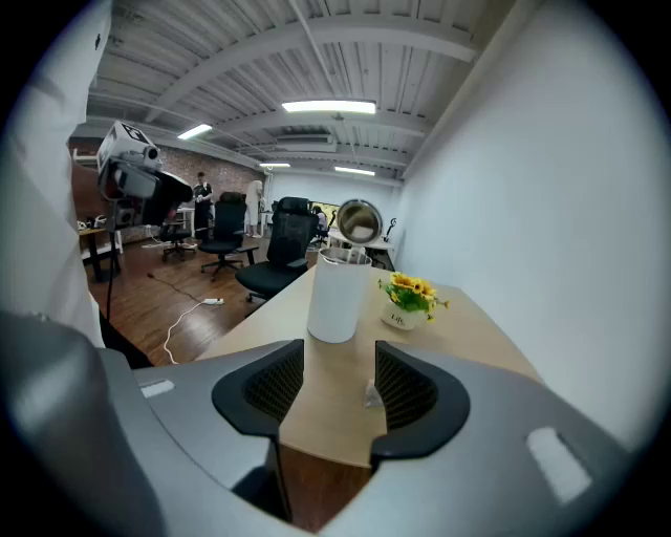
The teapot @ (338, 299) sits 1.2 ft from the camera.
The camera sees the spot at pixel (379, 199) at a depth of 16.2 ft.
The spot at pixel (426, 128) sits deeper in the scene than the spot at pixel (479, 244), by 3.6 ft.
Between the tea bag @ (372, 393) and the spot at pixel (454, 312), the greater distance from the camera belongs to the spot at pixel (454, 312).
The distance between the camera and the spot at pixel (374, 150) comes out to 12.4 ft.
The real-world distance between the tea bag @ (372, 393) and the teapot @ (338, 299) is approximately 0.7 ft.
